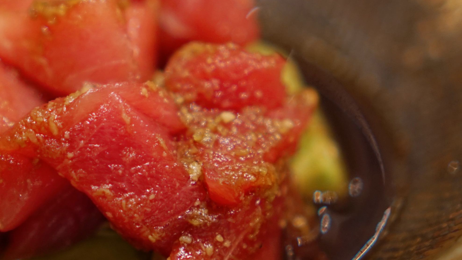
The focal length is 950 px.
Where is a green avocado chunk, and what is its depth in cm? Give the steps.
Pixel: (313, 140)
Edges: (269, 44), (329, 190)
Size in the image = √((329 - 269)² + (190 - 44)²) = 158 px
True size ≈ 2.3 cm
Depth = focal length · true size / size in the image = 950 · 2.3 / 158 = 13.8 cm
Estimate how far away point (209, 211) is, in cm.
11.5
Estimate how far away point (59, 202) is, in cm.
12.2
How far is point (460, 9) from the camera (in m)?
0.156
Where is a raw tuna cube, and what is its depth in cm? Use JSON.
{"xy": [53, 40], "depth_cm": 12.5}
